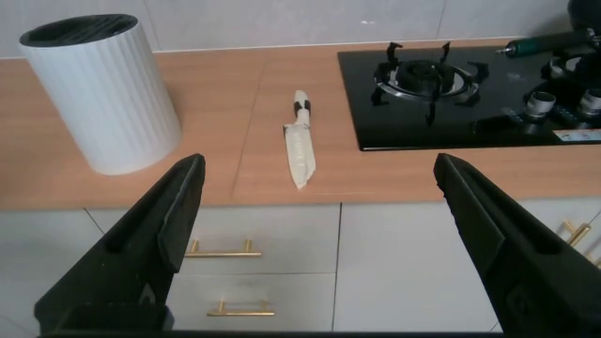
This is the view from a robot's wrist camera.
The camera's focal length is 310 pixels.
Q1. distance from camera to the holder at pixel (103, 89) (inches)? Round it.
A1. 15in

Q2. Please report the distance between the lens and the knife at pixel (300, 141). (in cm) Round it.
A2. 49cm

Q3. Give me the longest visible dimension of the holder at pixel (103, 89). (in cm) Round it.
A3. 23cm

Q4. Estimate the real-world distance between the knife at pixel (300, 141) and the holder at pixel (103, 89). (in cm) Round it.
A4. 28cm

